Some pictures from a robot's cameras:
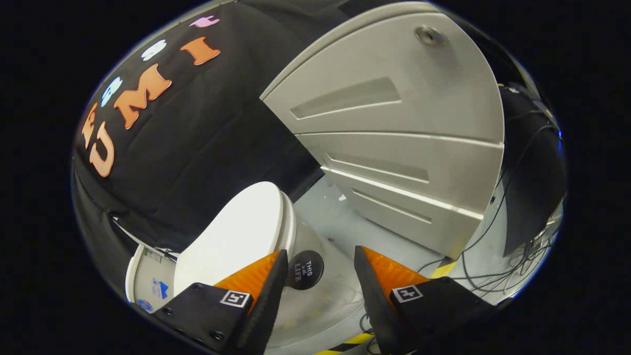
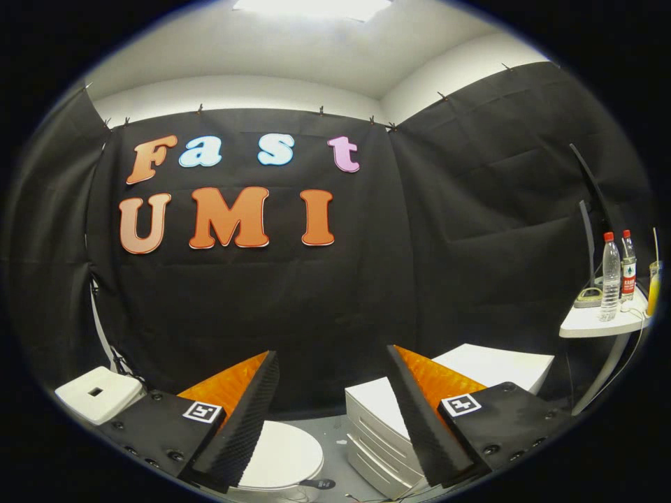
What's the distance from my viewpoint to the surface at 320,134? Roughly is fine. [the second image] Somewhere near 52 in.
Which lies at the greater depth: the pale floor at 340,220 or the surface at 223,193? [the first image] the surface at 223,193
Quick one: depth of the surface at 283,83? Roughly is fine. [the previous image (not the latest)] About 10 in.
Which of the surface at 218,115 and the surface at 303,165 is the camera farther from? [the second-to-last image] The surface at 303,165 sits farther back.
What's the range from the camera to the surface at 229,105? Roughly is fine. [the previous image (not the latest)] The camera is 32 in from the surface at 229,105.
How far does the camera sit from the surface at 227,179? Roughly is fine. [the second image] It's roughly 42 in from the lens.
